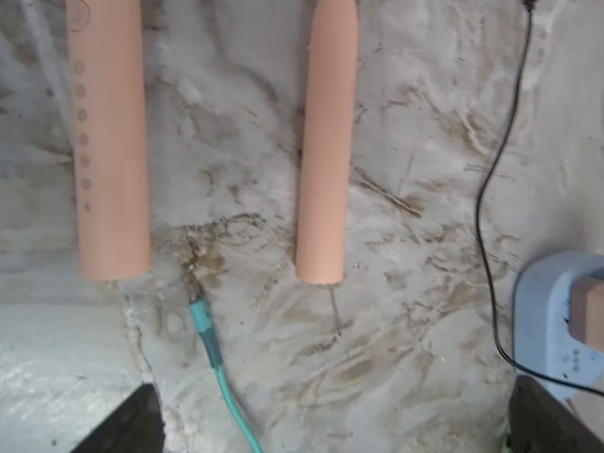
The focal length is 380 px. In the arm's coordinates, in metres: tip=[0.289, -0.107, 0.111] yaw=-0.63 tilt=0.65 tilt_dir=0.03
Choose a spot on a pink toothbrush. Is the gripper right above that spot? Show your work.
Pink toothbrush: at (333, 39)
Going straight down, the gripper lands at: (220, 281)
Offset right in the picture ≈ 0.051 m
Offset up in the picture ≈ 0.108 m
Picture right, in the arm's axes = (cos(yaw), sin(yaw)) = (cos(-0.63), sin(-0.63)) = (0.808, -0.589)
Picture up, in the arm's axes = (-sin(yaw), cos(yaw)) = (0.589, 0.808)
Move = offset right × picture right + offset up × picture up = 0.051 × (0.808, -0.589) + 0.108 × (0.589, 0.808) = (0.105, 0.057) m
Target = tip + move = (0.289, -0.107) + (0.105, 0.057) = (0.394, -0.050) m
Length of the move = √(0.105² + 0.057²) = 0.119 m
Lined up (within 0.02 m)? 0.119 ≥ 0.02, so no
